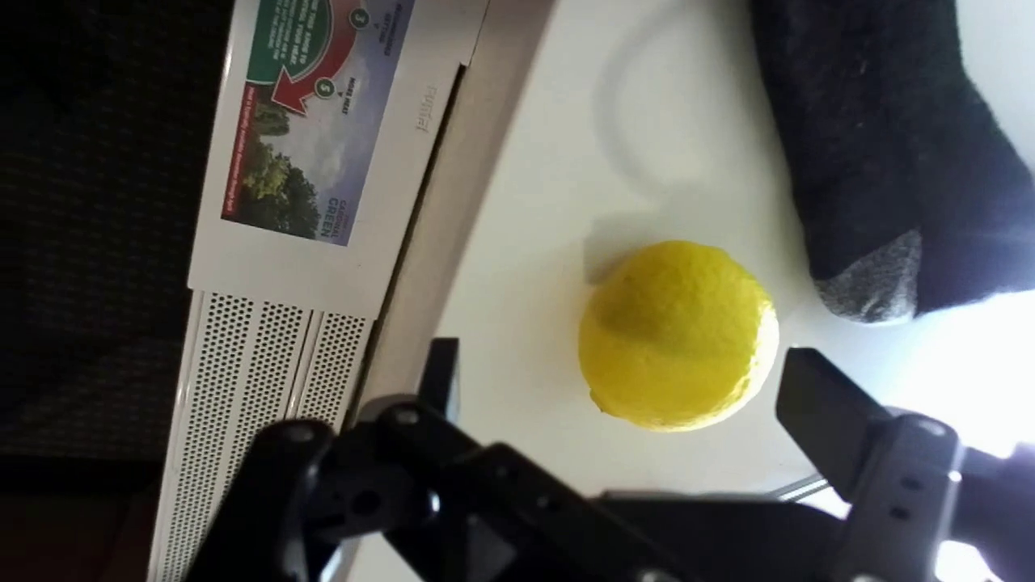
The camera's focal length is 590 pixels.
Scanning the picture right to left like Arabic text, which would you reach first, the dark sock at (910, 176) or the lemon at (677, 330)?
the dark sock
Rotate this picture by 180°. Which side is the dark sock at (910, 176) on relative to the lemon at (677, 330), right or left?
left
